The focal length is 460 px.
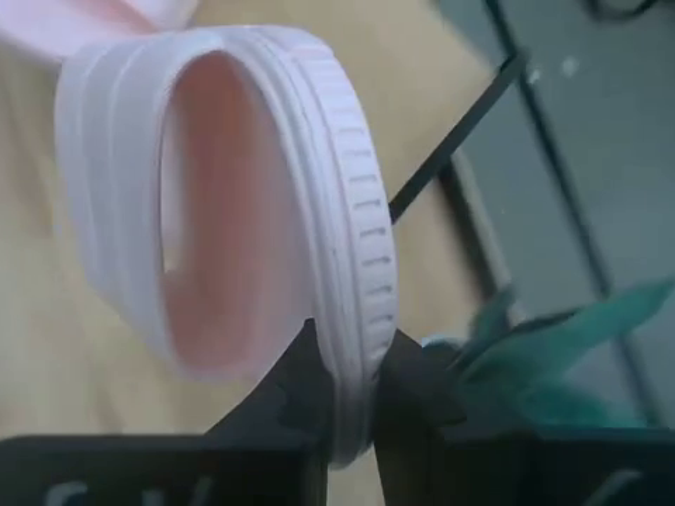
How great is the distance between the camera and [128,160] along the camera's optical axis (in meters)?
0.10

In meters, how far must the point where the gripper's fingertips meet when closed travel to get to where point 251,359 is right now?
0.03

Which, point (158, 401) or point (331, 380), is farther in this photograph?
point (158, 401)

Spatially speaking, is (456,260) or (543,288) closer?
(456,260)

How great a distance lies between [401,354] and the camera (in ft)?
0.28

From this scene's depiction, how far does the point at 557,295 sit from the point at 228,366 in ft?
5.63

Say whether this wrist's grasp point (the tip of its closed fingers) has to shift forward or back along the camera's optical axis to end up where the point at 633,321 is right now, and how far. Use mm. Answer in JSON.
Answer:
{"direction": "forward", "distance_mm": 182}

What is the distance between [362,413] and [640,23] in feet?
8.07

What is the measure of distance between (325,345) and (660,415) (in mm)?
2067

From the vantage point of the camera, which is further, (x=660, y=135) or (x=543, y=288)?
(x=660, y=135)

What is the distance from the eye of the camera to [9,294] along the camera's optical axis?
0.37m

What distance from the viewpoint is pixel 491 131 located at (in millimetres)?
1653

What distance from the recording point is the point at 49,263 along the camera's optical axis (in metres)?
0.38

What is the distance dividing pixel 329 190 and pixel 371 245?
0.042 feet

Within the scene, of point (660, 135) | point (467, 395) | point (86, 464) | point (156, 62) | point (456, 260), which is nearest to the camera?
point (86, 464)

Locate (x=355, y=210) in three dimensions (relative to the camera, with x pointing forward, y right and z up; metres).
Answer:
(0.085, 0.003, 0.008)

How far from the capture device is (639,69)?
1933mm

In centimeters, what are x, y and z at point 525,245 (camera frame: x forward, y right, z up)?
(162.7, 64.8, 2.7)

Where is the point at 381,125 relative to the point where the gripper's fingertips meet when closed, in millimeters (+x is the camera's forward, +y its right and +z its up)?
(220, 29, 110)

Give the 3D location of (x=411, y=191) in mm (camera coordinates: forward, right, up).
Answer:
(306, 48, 41)

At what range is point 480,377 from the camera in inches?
12.28

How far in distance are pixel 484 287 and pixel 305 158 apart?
45.8cm

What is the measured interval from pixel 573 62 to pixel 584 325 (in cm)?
187.0

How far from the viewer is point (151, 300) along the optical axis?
0.10 metres

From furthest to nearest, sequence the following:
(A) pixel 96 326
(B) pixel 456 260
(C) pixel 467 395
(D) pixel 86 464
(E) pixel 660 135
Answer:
(E) pixel 660 135
(B) pixel 456 260
(A) pixel 96 326
(C) pixel 467 395
(D) pixel 86 464

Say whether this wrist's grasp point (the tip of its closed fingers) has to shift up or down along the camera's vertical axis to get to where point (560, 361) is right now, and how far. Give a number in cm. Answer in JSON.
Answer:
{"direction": "down", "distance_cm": 5.2}

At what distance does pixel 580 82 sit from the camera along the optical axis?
71.77 inches
